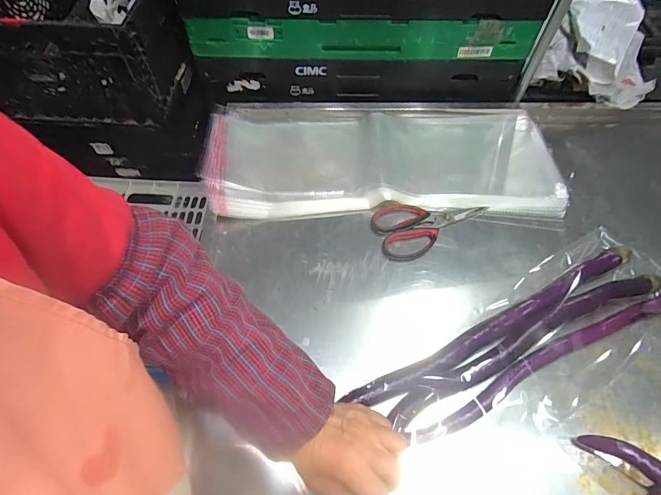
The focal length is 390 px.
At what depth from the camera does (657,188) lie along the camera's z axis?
26.97 inches

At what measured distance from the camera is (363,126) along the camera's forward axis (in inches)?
28.17

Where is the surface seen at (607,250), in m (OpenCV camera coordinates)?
(0.412, 0.004, 0.578)

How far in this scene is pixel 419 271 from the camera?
57.6 cm

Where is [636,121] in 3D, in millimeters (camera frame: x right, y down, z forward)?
(602, -247, 764)

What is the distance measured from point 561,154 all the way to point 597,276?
0.250 metres

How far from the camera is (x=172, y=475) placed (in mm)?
282

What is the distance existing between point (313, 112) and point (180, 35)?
35.0 cm

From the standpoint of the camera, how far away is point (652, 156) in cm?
71.4

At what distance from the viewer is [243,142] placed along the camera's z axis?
27.55 inches

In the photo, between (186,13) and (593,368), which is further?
(186,13)

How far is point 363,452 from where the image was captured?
1.226ft

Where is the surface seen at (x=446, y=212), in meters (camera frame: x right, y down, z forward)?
(0.186, -0.056, 0.618)

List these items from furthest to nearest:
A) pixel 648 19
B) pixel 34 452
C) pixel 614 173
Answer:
pixel 648 19 > pixel 614 173 > pixel 34 452

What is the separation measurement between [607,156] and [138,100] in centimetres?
90.2

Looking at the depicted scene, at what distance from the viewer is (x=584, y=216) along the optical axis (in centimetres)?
63.6

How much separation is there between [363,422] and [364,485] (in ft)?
0.181

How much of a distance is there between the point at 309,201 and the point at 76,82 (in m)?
0.534

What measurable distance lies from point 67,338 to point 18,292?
3.6 cm

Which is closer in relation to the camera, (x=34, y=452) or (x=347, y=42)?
(x=34, y=452)

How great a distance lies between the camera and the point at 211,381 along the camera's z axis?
0.356m

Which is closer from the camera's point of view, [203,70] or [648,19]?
[203,70]

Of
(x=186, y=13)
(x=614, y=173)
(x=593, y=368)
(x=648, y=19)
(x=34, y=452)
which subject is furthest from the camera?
(x=648, y=19)
